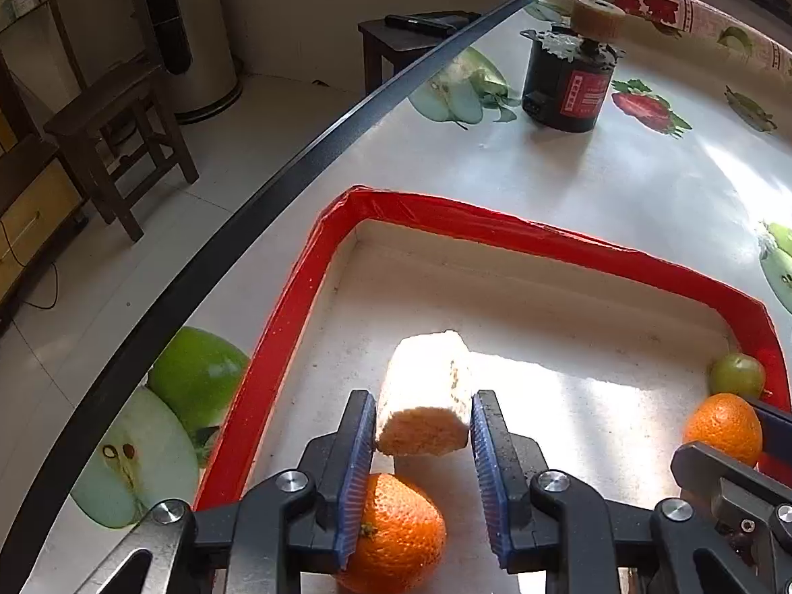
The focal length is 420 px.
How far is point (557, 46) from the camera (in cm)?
22.2
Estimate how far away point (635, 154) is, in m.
0.25
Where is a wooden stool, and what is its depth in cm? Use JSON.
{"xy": [133, 85], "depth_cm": 88.6}
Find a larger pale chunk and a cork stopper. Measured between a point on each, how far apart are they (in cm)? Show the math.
Larger pale chunk: pixel (425, 399), depth ≈ 10.3 cm
Cork stopper: pixel (594, 19), depth ≈ 19.2 cm
Gap in the image plane ≈ 21.6 cm
Depth gap = 19.2 − 10.3 = 8.9 cm
Straight-line distance = √(gap in the image plane² + depth gap²) = √(21.6² + 8.9²) = 23.4 cm
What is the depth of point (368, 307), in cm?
16.2
